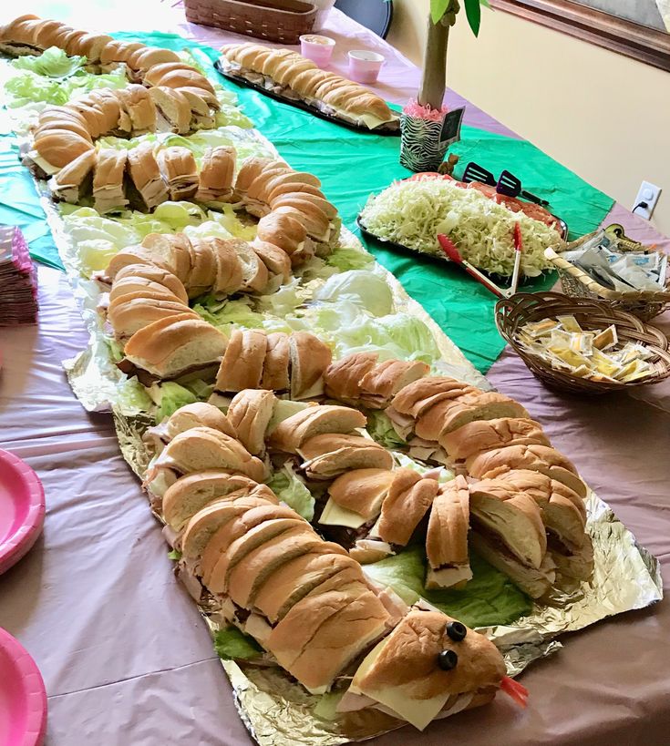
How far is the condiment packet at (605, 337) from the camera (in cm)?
155.1
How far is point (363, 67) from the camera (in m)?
3.10
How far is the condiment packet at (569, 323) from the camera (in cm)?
158.1
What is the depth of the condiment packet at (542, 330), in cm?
157.9
